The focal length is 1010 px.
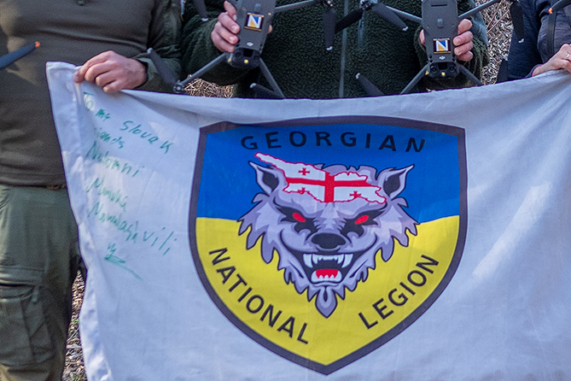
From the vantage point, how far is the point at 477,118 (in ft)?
10.7

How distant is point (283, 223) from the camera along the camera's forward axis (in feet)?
10.7

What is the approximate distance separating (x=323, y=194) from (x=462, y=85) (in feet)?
2.75

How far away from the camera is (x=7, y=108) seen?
10.6 ft

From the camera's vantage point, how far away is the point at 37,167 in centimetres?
321

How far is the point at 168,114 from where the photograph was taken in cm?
329

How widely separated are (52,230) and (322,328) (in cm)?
88

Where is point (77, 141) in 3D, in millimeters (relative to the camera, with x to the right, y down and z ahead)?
(-626, -150, 3180)

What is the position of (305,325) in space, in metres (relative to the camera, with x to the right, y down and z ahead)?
(0.06, 0.42, 3.20)

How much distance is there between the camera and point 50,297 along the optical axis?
321 cm

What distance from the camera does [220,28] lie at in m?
3.15

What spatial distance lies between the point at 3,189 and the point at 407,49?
139cm

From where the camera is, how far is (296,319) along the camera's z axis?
126 inches

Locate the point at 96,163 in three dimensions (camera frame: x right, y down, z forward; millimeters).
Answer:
(-573, -83, 3196)

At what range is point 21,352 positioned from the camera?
10.4ft

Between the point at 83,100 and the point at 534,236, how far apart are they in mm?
1461

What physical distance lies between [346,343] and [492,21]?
7348 mm

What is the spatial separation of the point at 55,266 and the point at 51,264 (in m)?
0.01
